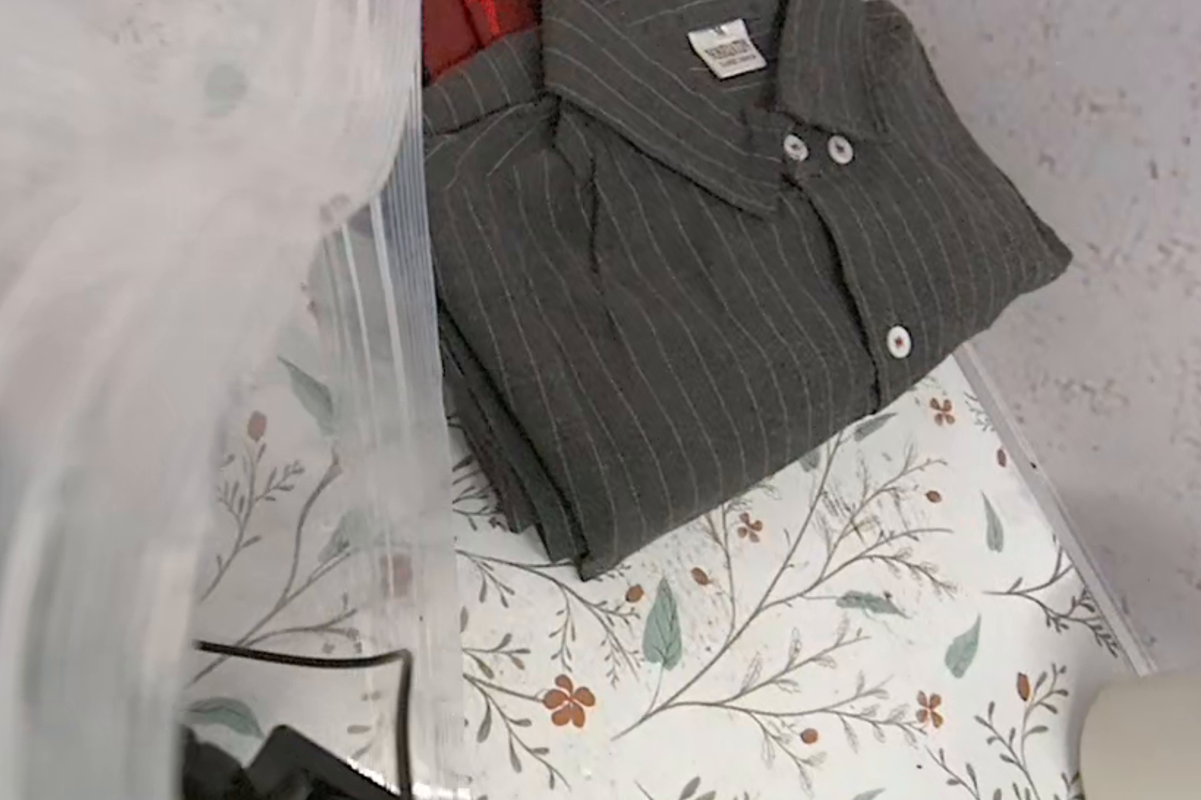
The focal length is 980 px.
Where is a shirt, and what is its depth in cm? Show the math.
Position in the image: (715, 251)
Edges: (540, 28), (825, 439)
Span in the image = √((825 - 540)² + (439 - 28)²) = 500 px
Actual span ≈ 18.2 cm
Distance = focal length × actual span / span in the image = 980 × 18.2 / 500 = 35.7 cm
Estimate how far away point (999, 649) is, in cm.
43.2
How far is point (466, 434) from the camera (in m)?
0.360
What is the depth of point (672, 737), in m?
0.363
